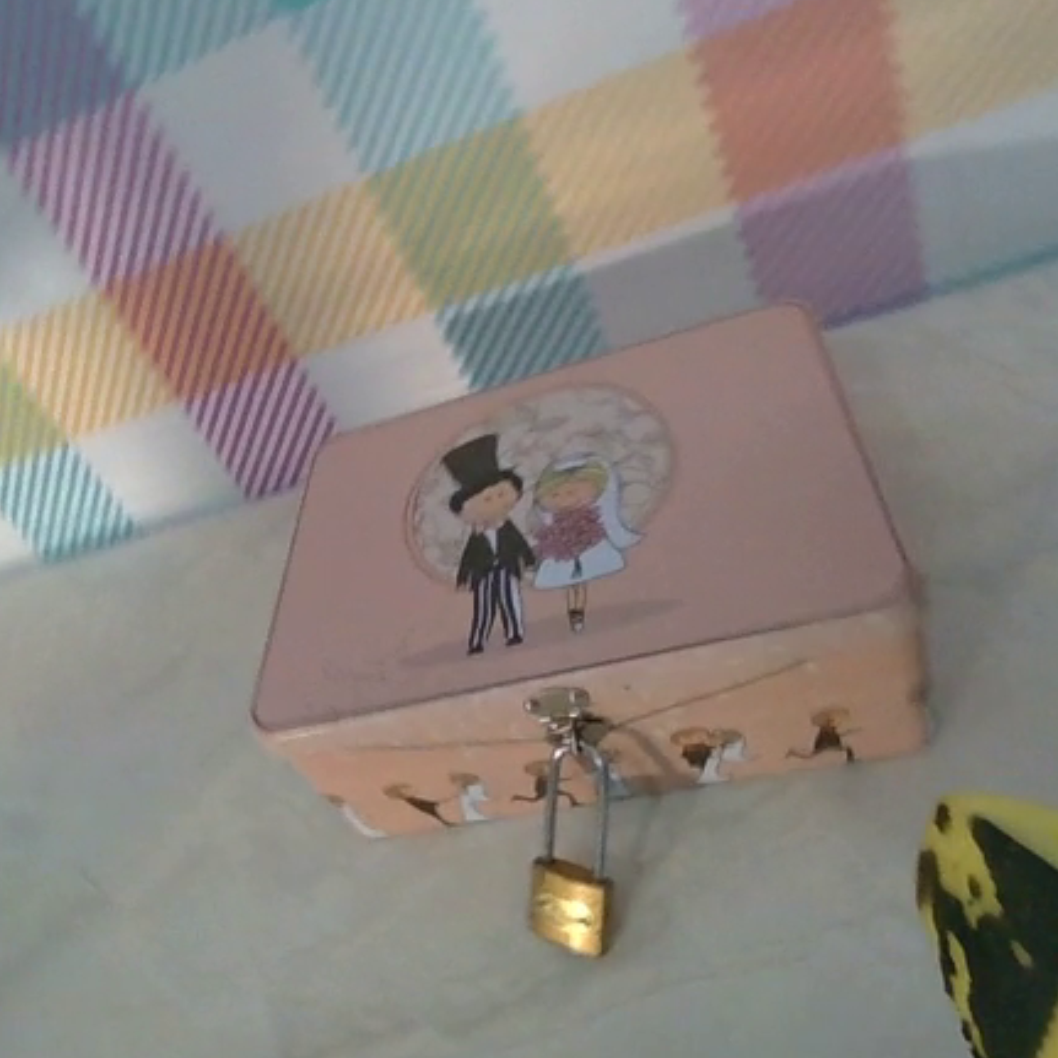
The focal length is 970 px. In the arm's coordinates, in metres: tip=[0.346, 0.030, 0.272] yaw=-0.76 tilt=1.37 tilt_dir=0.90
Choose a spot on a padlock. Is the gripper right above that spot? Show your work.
Padlock: pixel (568, 916)
Going straight down, the gripper lands: below the picture
Offset right in the picture ≈ -0.054 m
Offset up in the picture ≈ 0.117 m
Picture right, in the arm's axes = (cos(yaw), sin(yaw)) = (cos(-0.76), sin(-0.76)) = (0.725, -0.689)
Picture up, in the arm's axes = (-sin(yaw), cos(yaw)) = (0.689, 0.725)
Move = offset right · picture right + offset up · picture up = -0.054 · (0.725, -0.689) + 0.117 · (0.689, 0.725) = (0.041, 0.122) m
Goal = tip + move = (0.346, 0.030) + (0.041, 0.122) = (0.387, 0.152) m
Distance to move = √(0.041² + 0.122²) = 0.129 m
Lined up (within 0.02 m)? 0.129 ≥ 0.02, so no
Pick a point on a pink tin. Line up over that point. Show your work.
Pink tin: pixel (644, 529)
Going straight down, the gripper lands: below the picture
Offset right in the picture ≈ 0.012 m
Offset up in the picture ≈ 0.217 m
Picture right, in the arm's axes = (cos(yaw), sin(yaw)) = (cos(-0.76), sin(-0.76)) = (0.725, -0.689)
Picture up, in the arm's axes = (-sin(yaw), cos(yaw)) = (0.689, 0.725)
Move = offset right · picture right + offset up · picture up = 0.012 · (0.725, -0.689) + 0.217 · (0.689, 0.725) = (0.158, 0.149) m
Goal = tip + move = (0.346, 0.030) + (0.158, 0.149) = (0.504, 0.179) m
Distance to move = √(0.158² + 0.149²) = 0.217 m
Lined up before the move (within 0.02 m)? 0.217 ≥ 0.02, so no
